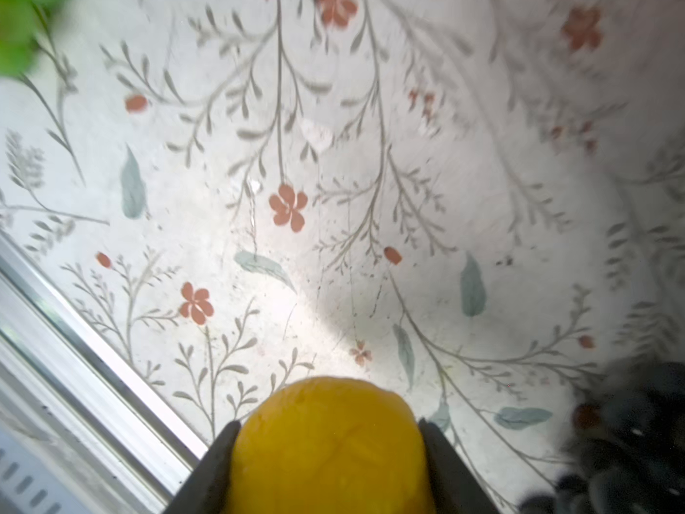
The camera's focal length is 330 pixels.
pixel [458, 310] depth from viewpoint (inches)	5.6
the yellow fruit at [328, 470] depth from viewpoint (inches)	2.7
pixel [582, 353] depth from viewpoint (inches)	5.5
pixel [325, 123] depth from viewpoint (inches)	5.2
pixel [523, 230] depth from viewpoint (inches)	5.2
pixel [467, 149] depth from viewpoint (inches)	5.1
